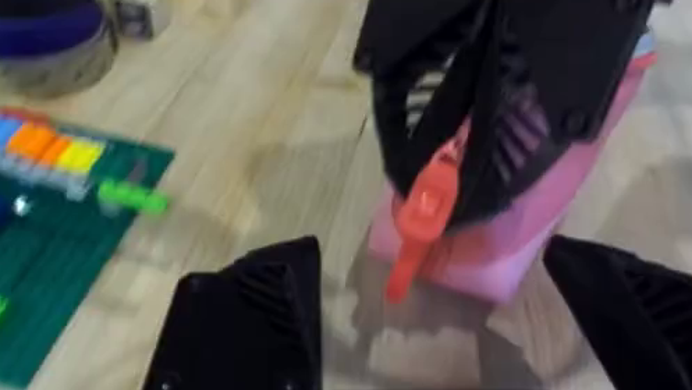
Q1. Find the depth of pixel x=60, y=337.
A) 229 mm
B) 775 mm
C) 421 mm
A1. A

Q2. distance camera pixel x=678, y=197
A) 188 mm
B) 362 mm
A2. B

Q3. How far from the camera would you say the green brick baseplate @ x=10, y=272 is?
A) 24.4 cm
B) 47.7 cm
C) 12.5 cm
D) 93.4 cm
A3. A

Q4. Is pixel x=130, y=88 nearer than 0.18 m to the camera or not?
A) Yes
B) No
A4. B

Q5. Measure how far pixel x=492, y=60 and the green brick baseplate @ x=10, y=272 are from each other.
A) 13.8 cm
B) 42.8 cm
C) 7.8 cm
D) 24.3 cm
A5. D

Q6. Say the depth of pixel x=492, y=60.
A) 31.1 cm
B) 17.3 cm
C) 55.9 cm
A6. B

